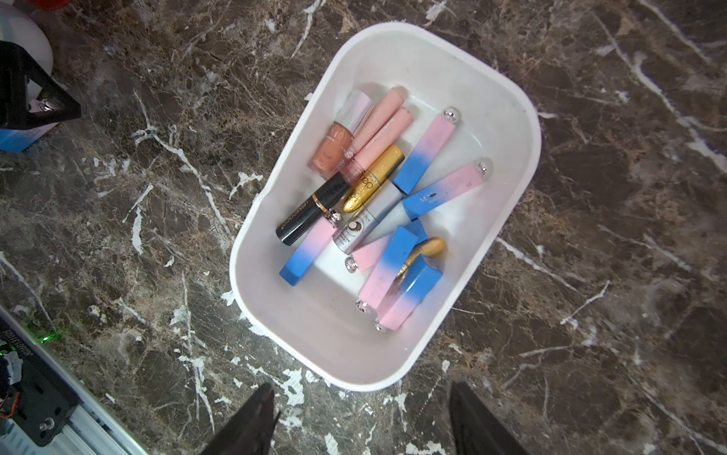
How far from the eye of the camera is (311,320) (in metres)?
0.241

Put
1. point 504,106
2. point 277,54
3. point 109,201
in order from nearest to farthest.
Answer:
point 504,106 → point 277,54 → point 109,201

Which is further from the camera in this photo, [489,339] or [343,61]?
[489,339]

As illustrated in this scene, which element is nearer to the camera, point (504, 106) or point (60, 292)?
point (504, 106)

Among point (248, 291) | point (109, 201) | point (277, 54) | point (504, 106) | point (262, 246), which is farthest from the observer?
point (109, 201)

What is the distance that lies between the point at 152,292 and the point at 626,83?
1.688 feet

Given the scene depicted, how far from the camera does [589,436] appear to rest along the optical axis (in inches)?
9.37

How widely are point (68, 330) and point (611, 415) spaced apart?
1.936ft

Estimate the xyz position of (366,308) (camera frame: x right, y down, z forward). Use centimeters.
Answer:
(0.6, 6.7, 22.8)

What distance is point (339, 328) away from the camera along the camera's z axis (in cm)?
25.4

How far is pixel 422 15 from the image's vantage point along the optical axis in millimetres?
245

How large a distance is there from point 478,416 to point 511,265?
0.204 metres

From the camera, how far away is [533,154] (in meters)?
0.175

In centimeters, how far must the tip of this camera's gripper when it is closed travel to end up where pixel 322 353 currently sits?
13.1

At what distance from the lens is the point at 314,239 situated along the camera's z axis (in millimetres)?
243

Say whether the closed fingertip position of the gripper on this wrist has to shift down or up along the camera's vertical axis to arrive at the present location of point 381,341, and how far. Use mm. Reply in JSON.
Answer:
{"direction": "down", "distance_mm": 50}

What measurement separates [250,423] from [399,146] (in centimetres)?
22.6

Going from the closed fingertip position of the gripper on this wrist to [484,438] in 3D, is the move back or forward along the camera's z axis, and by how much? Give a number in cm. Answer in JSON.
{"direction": "back", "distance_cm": 2.9}

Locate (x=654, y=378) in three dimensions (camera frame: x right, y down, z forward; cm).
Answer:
(26.6, 12.7, 23.0)

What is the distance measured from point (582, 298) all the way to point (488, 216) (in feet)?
0.436

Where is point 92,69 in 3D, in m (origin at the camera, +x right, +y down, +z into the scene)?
(-0.307, -0.170, 0.292)

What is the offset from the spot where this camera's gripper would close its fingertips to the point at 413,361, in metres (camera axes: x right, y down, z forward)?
(0.039, 0.042, 0.095)

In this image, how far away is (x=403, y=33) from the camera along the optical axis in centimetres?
18.5

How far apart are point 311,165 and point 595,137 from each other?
25.7 centimetres

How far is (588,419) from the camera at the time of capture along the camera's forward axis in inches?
9.36

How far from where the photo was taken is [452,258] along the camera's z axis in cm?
22.1

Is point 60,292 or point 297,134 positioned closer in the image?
point 297,134
